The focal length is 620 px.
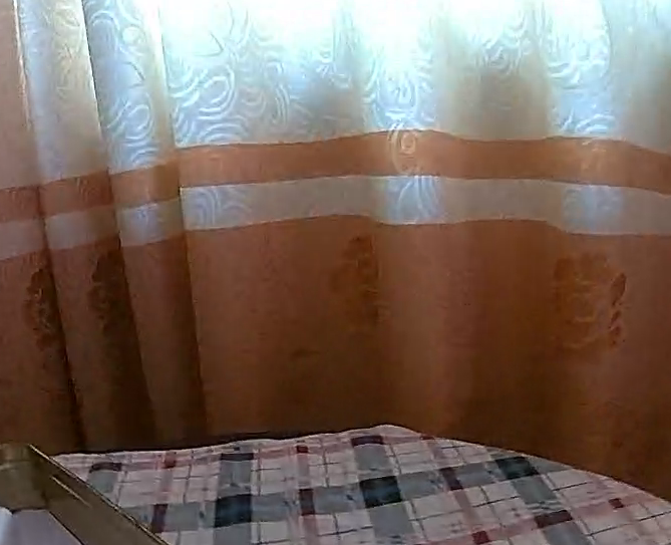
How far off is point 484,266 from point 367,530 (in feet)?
0.827

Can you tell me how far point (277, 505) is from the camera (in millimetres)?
314

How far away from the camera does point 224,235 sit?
0.483m

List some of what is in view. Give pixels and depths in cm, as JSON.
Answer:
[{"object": "checked tablecloth", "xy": [546, 539], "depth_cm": 26.9}]

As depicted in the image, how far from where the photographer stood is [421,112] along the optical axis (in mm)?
424

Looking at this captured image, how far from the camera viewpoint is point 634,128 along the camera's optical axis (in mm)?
415

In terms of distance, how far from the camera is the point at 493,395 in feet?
1.593

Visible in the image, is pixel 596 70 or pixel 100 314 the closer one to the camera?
pixel 596 70

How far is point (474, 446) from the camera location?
0.365 meters

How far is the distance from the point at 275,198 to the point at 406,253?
124 mm

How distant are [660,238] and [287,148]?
30.8 cm

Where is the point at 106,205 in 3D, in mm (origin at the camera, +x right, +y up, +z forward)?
(-210, 68, 551)

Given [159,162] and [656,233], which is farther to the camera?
[159,162]

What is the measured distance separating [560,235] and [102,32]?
403 millimetres

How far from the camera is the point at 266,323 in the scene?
508 millimetres

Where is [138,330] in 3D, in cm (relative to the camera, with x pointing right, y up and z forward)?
(-17.7, -5.1, 53.7)

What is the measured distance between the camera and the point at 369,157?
0.455m
